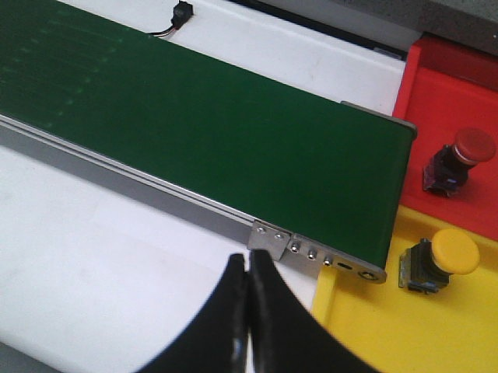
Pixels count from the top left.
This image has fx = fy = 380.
<question>Jaw opening for the yellow button at (455, 252)? (in cm) Leave out the unit.</question>
<answer>3.7</answer>
<question>Depth estimate for the yellow button at (455, 252), please. (in cm) Leave out the unit.</question>
<answer>30.9</answer>
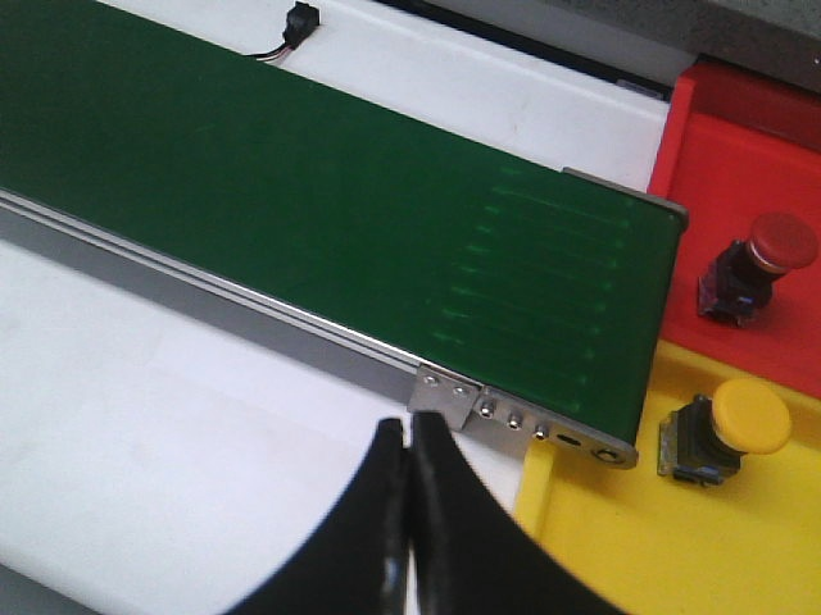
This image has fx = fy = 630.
<question>Depth estimate for the yellow tray at (665, 545), please. (in cm) Leave out the unit.</question>
<answer>34.9</answer>
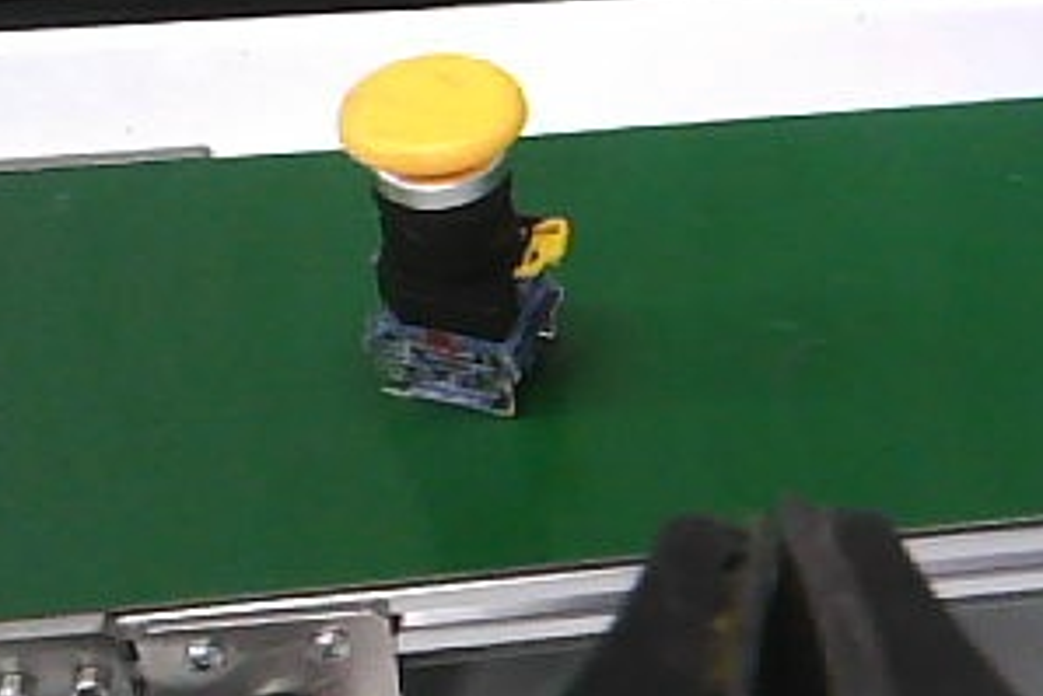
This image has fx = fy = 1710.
<question>Depth estimate for the yellow button, please. (in cm) Leave out the unit.</question>
<answer>34.2</answer>
